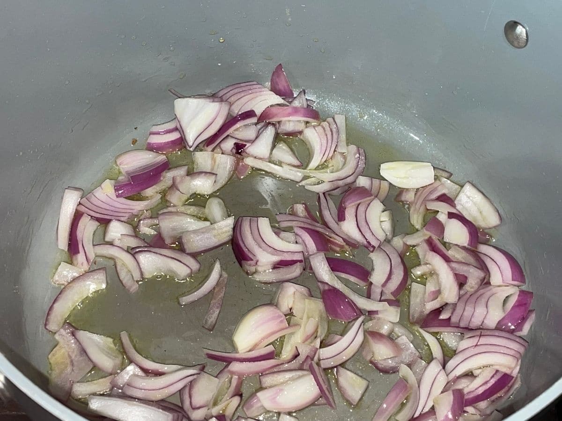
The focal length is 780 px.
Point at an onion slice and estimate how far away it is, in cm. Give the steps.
Location: (73, 297)
Edges: (45, 325), (104, 267)
Size in the image = √((104 − 45)² + (325 − 267)²) = 83 px
Physical size ≈ 3.6 cm
Depth = focal length × physical size ÷ size in the image = 780 × 3.6 ÷ 83 = 33.8 cm
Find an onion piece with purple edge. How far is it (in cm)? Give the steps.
Location: (336, 283)
Edges: (308, 258), (397, 320)
Size in the image = √((397 − 308)² + (320 − 258)²) = 108 px
Physical size ≈ 4.8 cm
Depth = focal length × physical size ÷ size in the image = 780 × 4.8 ÷ 108 = 34.7 cm
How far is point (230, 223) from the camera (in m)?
0.353
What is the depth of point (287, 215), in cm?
36.0
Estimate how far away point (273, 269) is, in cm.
35.0
